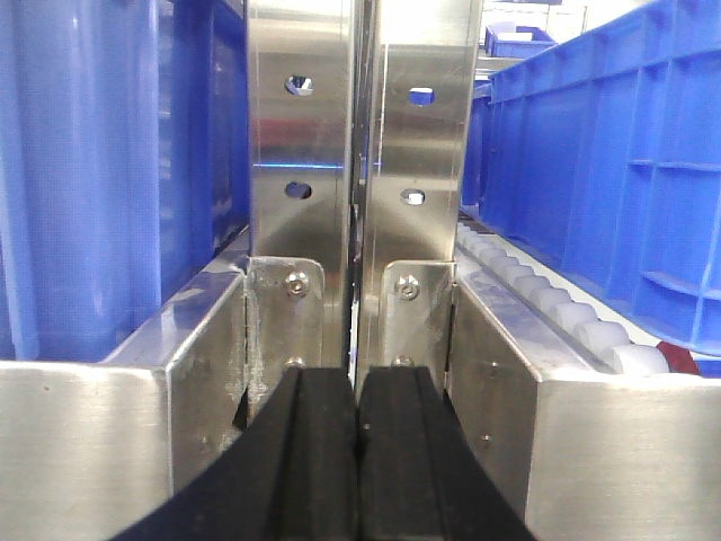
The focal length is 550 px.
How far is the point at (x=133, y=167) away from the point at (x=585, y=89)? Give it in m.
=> 0.298
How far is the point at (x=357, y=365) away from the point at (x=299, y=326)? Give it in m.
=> 0.041
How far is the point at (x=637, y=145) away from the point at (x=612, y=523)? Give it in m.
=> 0.185
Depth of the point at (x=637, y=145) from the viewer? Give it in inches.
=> 11.2
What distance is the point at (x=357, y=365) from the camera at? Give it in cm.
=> 30.8
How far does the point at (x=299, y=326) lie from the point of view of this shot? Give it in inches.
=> 11.7
